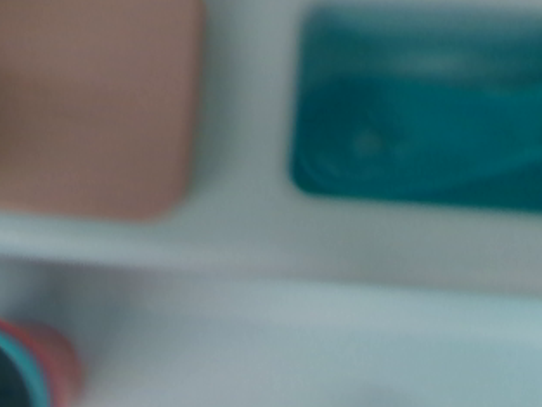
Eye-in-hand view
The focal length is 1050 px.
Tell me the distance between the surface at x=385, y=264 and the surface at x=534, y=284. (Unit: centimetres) 2.9 cm
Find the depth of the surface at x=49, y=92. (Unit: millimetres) 191 mm
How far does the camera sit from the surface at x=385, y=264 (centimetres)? 20.9 cm
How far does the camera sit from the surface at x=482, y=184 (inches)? 9.0 in
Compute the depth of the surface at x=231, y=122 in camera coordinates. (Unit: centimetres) 20.7 cm
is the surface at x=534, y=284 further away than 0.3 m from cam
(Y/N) N
